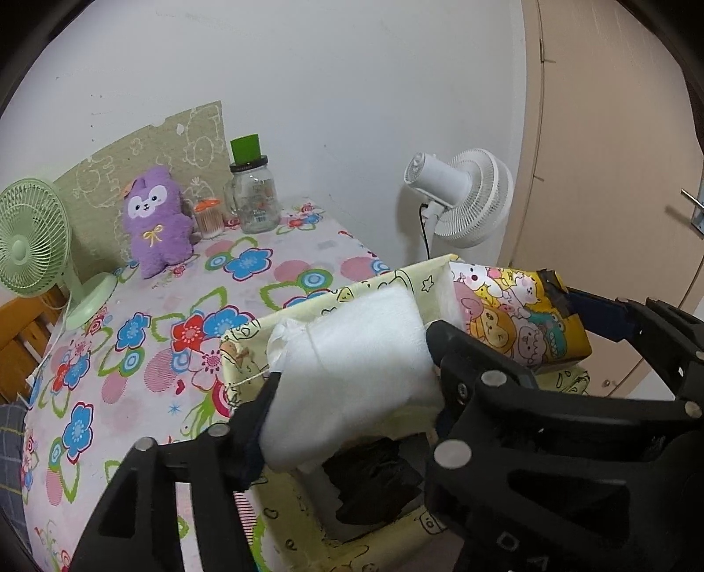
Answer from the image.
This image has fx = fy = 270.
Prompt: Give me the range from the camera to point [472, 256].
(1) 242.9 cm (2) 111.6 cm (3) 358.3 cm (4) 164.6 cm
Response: (2) 111.6 cm

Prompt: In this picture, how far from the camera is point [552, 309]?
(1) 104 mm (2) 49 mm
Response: (1) 104 mm

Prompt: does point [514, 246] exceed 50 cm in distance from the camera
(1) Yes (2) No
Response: (1) Yes

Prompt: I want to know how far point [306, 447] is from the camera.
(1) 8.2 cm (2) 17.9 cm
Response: (1) 8.2 cm

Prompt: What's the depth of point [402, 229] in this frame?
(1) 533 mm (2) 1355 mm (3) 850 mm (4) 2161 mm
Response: (3) 850 mm

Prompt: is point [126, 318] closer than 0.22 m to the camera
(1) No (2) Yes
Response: (1) No

